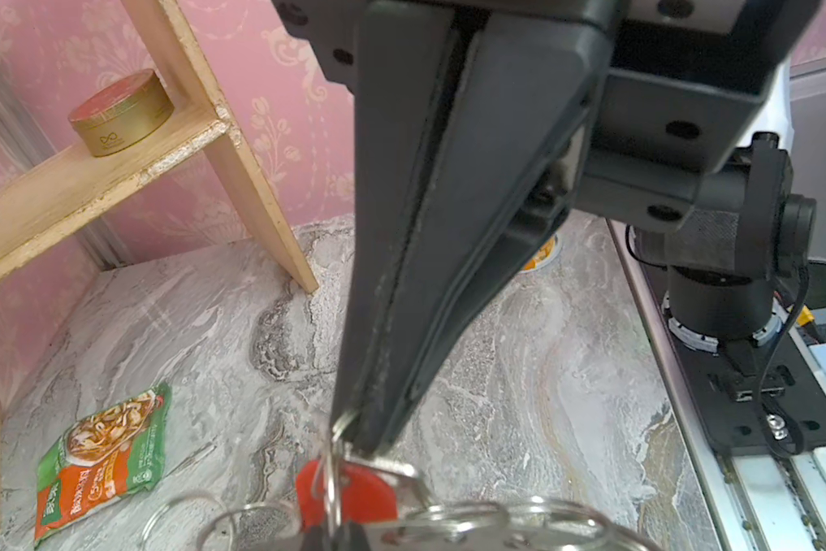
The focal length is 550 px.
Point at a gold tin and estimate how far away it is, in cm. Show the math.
Pixel: (129, 106)
Edges: (83, 138), (163, 88)
Apparent span = √((163 - 83)² + (138 - 88)²) = 94 px
Actual span ≈ 9.1 cm
Distance = focal length × actual span / apparent span = 550 × 9.1 / 94 = 53.2 cm
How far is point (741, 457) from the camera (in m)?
0.341
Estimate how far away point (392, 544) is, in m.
0.107
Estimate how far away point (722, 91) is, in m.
0.101
